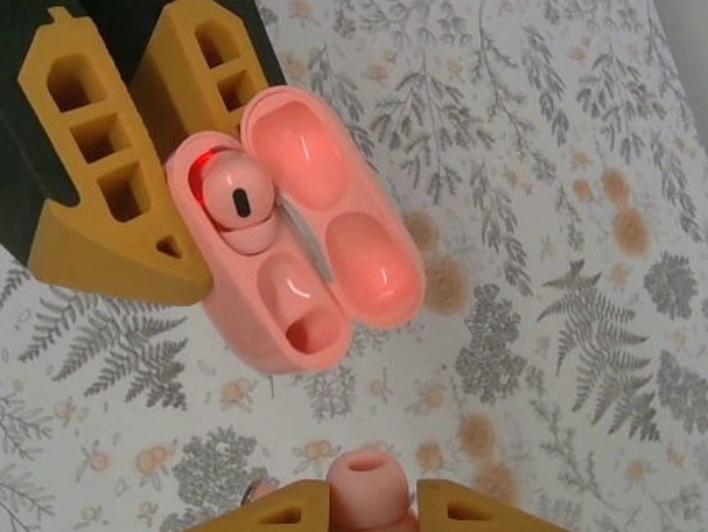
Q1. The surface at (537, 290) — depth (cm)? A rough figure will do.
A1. 49 cm

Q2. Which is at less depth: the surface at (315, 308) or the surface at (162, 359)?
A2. The surface at (315, 308)

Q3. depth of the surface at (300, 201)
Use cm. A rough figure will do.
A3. 15 cm

